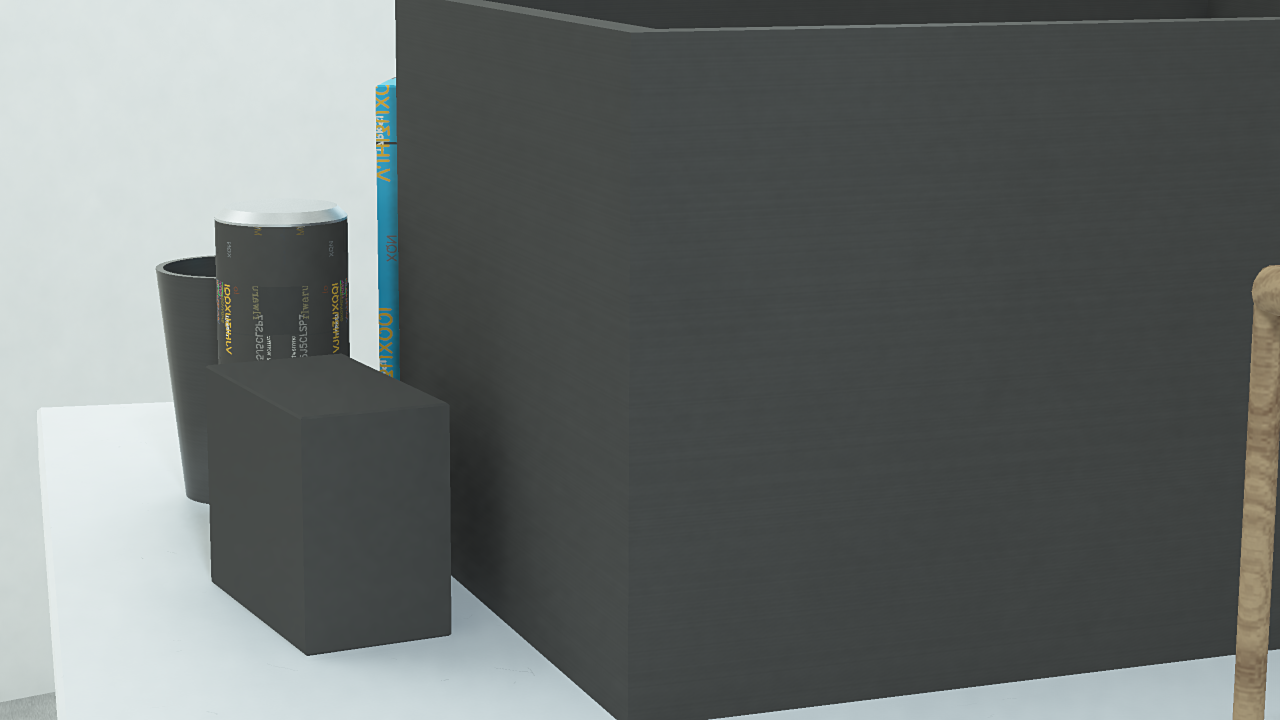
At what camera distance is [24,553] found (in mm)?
3382

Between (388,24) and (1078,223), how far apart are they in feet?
9.238

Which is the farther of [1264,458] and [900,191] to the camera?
[900,191]

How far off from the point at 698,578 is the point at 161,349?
2.723 meters

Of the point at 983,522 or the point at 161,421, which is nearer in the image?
the point at 983,522

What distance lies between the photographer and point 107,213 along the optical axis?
11.072ft

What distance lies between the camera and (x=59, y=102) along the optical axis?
3311 millimetres

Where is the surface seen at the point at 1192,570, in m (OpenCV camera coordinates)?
(0.190, 0.072, 0.881)

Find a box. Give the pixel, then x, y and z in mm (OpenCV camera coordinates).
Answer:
(330, 501), at (-106, 49, 880)

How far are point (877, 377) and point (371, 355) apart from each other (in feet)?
9.388

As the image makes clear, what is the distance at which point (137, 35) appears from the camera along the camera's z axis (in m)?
3.360

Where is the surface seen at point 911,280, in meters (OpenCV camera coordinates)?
(0.087, -0.025, 0.821)

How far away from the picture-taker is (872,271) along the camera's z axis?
81.5cm

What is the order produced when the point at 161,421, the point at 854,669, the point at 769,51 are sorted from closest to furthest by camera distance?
1. the point at 769,51
2. the point at 854,669
3. the point at 161,421

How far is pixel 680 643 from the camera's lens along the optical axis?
81.4 cm

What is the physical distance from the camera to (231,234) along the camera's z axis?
1.013 m

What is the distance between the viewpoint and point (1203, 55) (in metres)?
0.845

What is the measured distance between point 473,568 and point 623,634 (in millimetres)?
159
